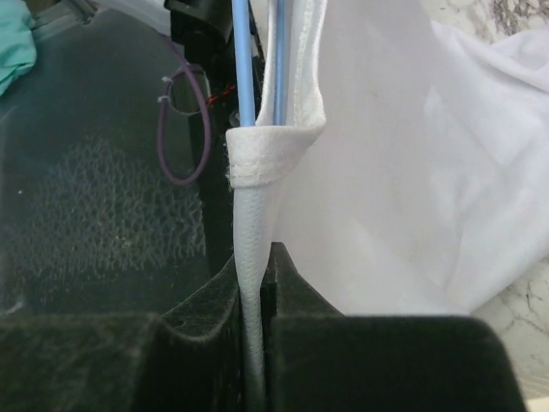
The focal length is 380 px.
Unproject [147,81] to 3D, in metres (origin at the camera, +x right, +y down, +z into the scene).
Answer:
(-0.202, -0.197, 0.601)

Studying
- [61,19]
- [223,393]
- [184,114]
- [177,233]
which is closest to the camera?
[223,393]

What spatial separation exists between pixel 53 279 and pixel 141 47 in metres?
0.391

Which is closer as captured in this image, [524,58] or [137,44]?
[524,58]

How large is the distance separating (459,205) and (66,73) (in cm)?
67.6

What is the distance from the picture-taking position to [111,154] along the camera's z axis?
579mm

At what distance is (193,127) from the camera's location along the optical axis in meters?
0.542

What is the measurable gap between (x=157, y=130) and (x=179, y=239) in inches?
6.99

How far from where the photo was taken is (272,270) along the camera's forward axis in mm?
109

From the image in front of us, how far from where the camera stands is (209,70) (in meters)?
0.508

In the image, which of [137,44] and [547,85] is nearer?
[547,85]

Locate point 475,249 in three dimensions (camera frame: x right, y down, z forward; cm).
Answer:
(19.5, 4.2, 36.5)

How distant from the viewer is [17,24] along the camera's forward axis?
2.302 ft

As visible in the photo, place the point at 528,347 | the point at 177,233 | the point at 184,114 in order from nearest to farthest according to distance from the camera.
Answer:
the point at 528,347 < the point at 177,233 < the point at 184,114

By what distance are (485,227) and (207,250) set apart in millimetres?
312

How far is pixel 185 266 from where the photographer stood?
18.88 inches

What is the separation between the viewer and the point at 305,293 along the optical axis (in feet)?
0.300

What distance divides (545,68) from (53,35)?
80.7 centimetres

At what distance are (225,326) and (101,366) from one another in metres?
0.039

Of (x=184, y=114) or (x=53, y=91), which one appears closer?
(x=184, y=114)

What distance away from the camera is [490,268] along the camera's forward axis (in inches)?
14.09

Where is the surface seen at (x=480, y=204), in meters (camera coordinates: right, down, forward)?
(0.205, -0.001, 0.373)

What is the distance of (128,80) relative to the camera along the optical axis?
0.617 metres
